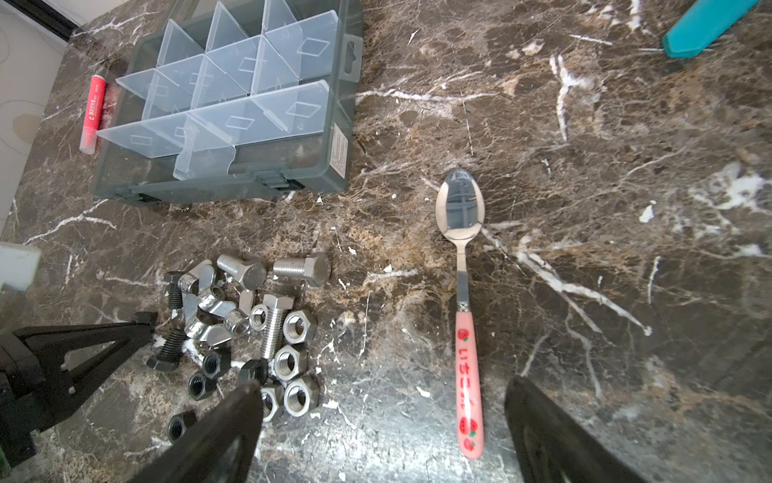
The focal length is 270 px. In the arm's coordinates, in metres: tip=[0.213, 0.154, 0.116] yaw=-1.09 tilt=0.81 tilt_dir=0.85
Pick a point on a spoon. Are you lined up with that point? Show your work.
Spoon: at (465, 334)
Going straight down, the gripper lands at: (437, 356)
Gap right in the image ≈ 0.021 m
Gap up in the image ≈ 0.015 m
Image right, in the arm's axes = (cos(yaw), sin(yaw)) = (cos(-1.09), sin(-1.09)) = (0.462, -0.887)
Image up, in the arm's axes = (-sin(yaw), cos(yaw)) = (0.887, 0.462)
Move = gap right * image right + gap up * image up = 0.021 * (0.462, -0.887) + 0.015 * (0.887, 0.462) = (0.023, -0.012) m
New position = tip + move = (0.213, 0.154) + (0.023, -0.012) = (0.236, 0.142) m
Length of the move = sqrt(0.023^2 + (-0.012)^2) = 0.026 m
Lined up (within 0.02 m)? 0.026 >= 0.02, so no
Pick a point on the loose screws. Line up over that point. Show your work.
Loose screws: at (300, 268)
Going straight down, the gripper lands at: (437, 356)
Gap right in the image ≈ -0.106 m
Gap up in the image ≈ 0.062 m
Image right, in the arm's axes = (cos(yaw), sin(yaw)) = (cos(-1.09), sin(-1.09)) = (0.462, -0.887)
Image up, in the arm's axes = (-sin(yaw), cos(yaw)) = (0.887, 0.462)
Move = gap right * image right + gap up * image up = -0.106 * (0.462, -0.887) + 0.062 * (0.887, 0.462) = (0.006, 0.123) m
New position = tip + move = (0.213, 0.154) + (0.006, 0.123) = (0.219, 0.277) m
Length of the move = sqrt(0.006^2 + 0.123^2) = 0.123 m
Lined up before moving (within 0.02 m)? 0.123 >= 0.02, so no
